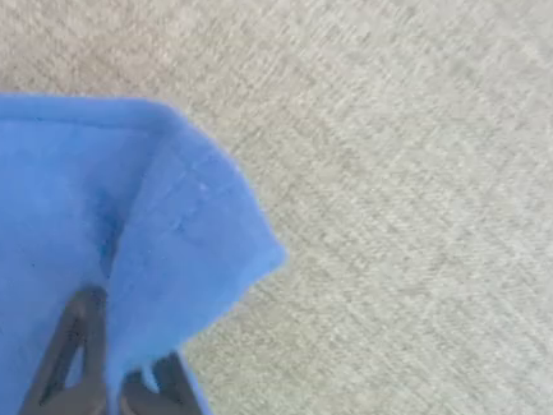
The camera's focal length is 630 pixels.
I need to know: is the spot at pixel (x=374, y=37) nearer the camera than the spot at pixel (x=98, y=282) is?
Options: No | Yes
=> No
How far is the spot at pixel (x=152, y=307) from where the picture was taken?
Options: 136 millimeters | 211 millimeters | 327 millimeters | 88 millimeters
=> 88 millimeters
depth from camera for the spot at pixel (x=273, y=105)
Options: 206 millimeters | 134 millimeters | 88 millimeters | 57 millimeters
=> 134 millimeters
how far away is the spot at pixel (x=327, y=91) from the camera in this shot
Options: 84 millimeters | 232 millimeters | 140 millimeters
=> 140 millimeters
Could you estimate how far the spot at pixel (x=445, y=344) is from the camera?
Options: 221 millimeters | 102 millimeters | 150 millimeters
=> 150 millimeters
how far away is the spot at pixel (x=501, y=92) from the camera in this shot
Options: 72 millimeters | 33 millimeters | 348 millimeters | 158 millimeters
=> 158 millimeters
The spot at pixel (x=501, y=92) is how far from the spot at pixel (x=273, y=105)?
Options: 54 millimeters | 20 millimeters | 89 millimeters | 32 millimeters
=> 54 millimeters
